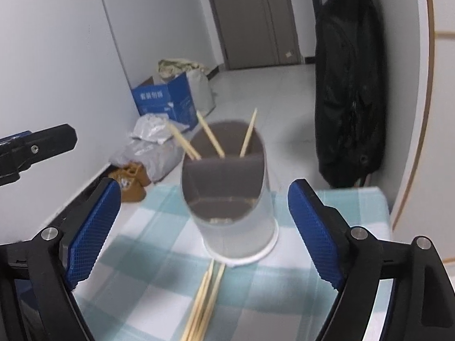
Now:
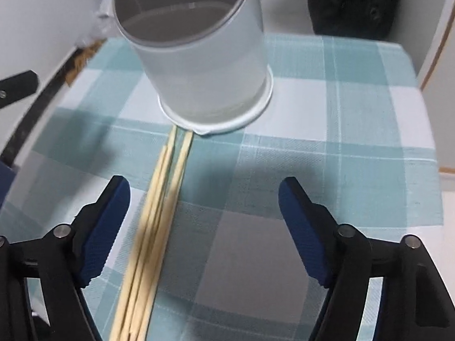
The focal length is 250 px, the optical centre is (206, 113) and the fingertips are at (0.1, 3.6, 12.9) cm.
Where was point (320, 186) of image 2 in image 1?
[303, 296]
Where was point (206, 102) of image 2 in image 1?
[235, 248]
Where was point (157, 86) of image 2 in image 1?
[202, 234]
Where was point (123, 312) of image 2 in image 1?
out of view
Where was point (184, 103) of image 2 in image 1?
[220, 248]
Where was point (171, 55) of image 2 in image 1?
[217, 229]
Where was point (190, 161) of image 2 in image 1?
[223, 282]
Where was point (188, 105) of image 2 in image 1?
[223, 249]
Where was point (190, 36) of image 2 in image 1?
[229, 219]
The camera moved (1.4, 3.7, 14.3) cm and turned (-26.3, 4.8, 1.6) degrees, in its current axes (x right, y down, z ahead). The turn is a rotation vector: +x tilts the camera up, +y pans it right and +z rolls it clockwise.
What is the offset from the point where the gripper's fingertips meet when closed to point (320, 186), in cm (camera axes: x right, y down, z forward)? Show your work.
In image 1: (303, 296)
Lens distortion: too large to triangulate
Depth by eye: about 17.3 cm
Right of the camera: about 8.8 cm
Down from the camera: about 5.7 cm
Offset = (right, down, depth) - fingertips = (8.8, 5.7, 17.3) - (0.1, 3.6, 12.9) = (8.7, 2.1, 4.4) cm
Between the fingers? no
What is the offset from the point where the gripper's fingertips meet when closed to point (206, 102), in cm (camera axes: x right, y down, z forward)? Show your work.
In image 1: (235, 248)
Lens distortion: too large to triangulate
Depth by eye: about 19.4 cm
Right of the camera = (x - centre x) * depth / focal length = (206 - 206) * 19.4 / 250 = 0.0 cm
Down from the camera = (y - centre y) * depth / focal length = (102 - 113) * 19.4 / 250 = -0.9 cm
Offset = (right, down, depth) - fingertips = (0.0, -0.9, 19.4) - (0.1, 3.6, 12.9) = (-0.1, -4.5, 6.5) cm
Between the fingers? no
